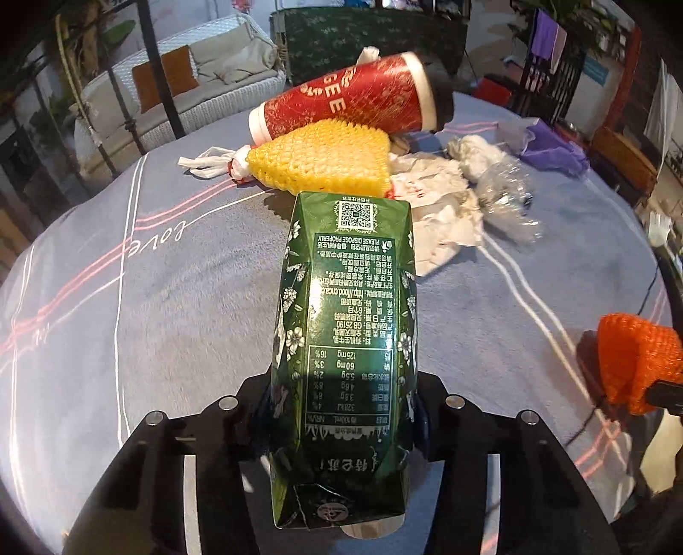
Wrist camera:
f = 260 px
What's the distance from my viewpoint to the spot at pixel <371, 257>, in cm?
~9.4 centimetres

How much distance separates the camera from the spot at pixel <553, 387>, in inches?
~4.4 inches

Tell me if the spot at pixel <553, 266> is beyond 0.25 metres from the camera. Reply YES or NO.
NO

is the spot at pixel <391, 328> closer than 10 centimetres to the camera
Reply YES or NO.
YES

